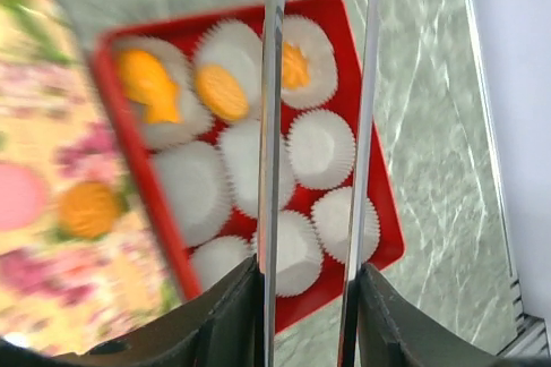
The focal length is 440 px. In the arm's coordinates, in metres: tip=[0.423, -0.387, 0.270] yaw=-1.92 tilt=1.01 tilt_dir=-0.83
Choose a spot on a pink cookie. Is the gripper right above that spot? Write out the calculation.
Pink cookie: at (6, 191)
Spot straight below the gripper: (139, 230)
Error right in the picture ≈ -0.086 m
Error up in the picture ≈ 0.028 m
Picture right, in the arm's axes = (cos(yaw), sin(yaw)) = (cos(-1.92), sin(-1.92)) = (-0.342, -0.940)
Picture up, in the arm's axes = (-sin(yaw), cos(yaw)) = (0.940, -0.342)
Move = error right * picture right + error up * picture up = -0.086 * (-0.342, -0.940) + 0.028 * (0.940, -0.342) = (0.056, 0.071) m
Target = tip + move = (0.423, -0.387) + (0.056, 0.071) = (0.479, -0.316) m
Distance to move = sqrt(0.056^2 + 0.071^2) = 0.090 m
Lined up (within 0.02 m)? 0.090 >= 0.02, so no
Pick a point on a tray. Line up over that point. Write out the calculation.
Tray: at (325, 9)
Spot straight below the gripper: (139, 230)
Error right in the picture ≈ 0.142 m
Error up in the picture ≈ 0.191 m
Picture right, in the arm's axes = (cos(yaw), sin(yaw)) = (cos(-1.92), sin(-1.92)) = (-0.342, -0.940)
Picture up, in the arm's axes = (-sin(yaw), cos(yaw)) = (0.940, -0.342)
Move = error right * picture right + error up * picture up = 0.142 * (-0.342, -0.940) + 0.191 * (0.940, -0.342) = (0.131, -0.199) m
Target = tip + move = (0.423, -0.387) + (0.131, -0.199) = (0.554, -0.586) m
Distance to move = sqrt(0.131^2 + (-0.199)^2) = 0.238 m
Already lined up (within 0.02 m)? 0.238 >= 0.02, so no
